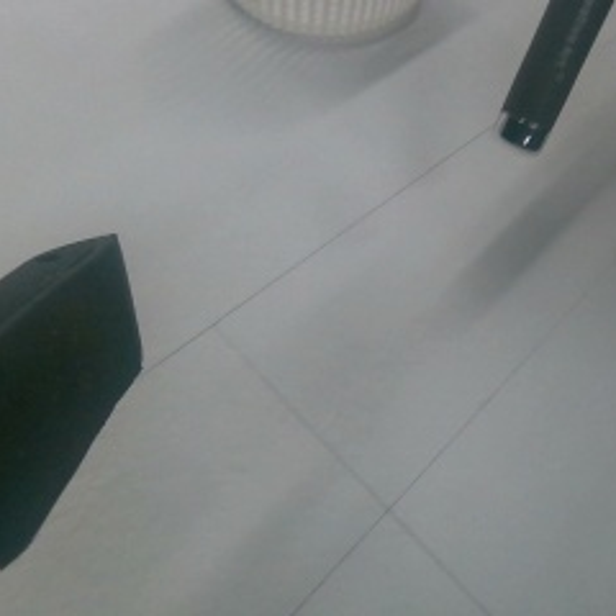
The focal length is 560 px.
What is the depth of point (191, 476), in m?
0.18
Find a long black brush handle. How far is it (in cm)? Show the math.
Position in the image: (535, 78)
Opposite edges: (527, 55), (575, 78)
Span in pixels = √((575 − 527)² + (78 − 55)²) = 53 px
Physical span ≈ 1.7 cm
Distance from the camera = focal length × physical span ÷ span in pixels = 560 × 1.7 ÷ 53 = 18.0 cm
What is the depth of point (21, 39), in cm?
26.5
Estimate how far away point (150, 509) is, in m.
0.18
